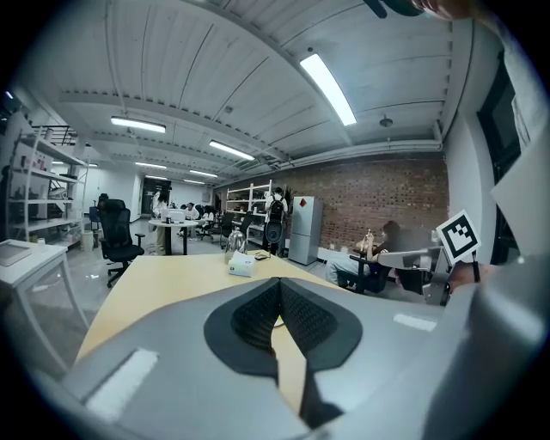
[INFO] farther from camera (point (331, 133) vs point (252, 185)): Point (252, 185)
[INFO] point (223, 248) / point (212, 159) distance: 2.9 m
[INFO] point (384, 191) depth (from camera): 2.1 m
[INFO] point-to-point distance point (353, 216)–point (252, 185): 3.0 m
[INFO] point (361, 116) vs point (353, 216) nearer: Point (361, 116)
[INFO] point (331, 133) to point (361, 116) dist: 0.8 m
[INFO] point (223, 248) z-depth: 3.2 m
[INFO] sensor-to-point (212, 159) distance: 3.8 m
